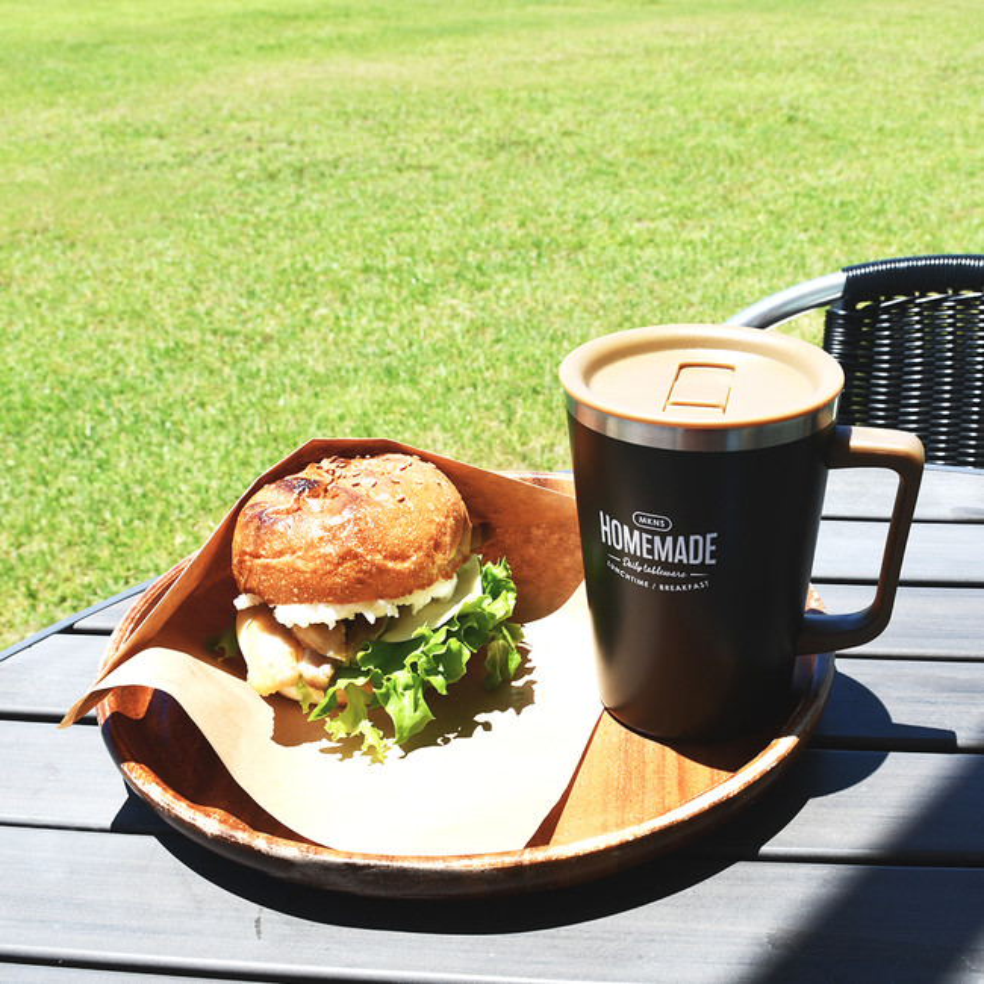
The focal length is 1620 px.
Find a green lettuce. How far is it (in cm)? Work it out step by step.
Pixel: (424, 666)
Edge pixels: (327, 731), (515, 604)
Apparent size = sqrt((515 - 327)^2 + (731 - 604)^2) = 227 px
True size: about 7.9 cm
Distance = focal length * true size / apparent size = 1620 * 7.9 / 227 = 56.4 cm
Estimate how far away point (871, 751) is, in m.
0.526
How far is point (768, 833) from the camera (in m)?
0.494
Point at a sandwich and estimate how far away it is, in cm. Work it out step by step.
Pixel: (368, 594)
Edge pixels: (271, 485), (447, 691)
Apparent size = sqrt((447 - 271)^2 + (691 - 485)^2) = 271 px
True size: about 9.6 cm
Distance = focal length * true size / apparent size = 1620 * 9.6 / 271 = 57.4 cm
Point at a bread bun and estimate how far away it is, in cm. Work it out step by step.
Pixel: (350, 533)
Edge pixels: (232, 551), (465, 512)
Apparent size = sqrt((465 - 232)^2 + (551 - 512)^2) = 236 px
True size: about 8.4 cm
Distance = focal length * true size / apparent size = 1620 * 8.4 / 236 = 57.7 cm
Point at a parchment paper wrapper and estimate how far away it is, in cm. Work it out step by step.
Pixel: (471, 727)
Edge pixels: (67, 713), (594, 686)
Apparent size = sqrt((594 - 67)^2 + (713 - 686)^2) = 528 px
True size: about 17.6 cm
Distance = focal length * true size / apparent size = 1620 * 17.6 / 528 = 54.0 cm
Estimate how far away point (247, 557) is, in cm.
57.0
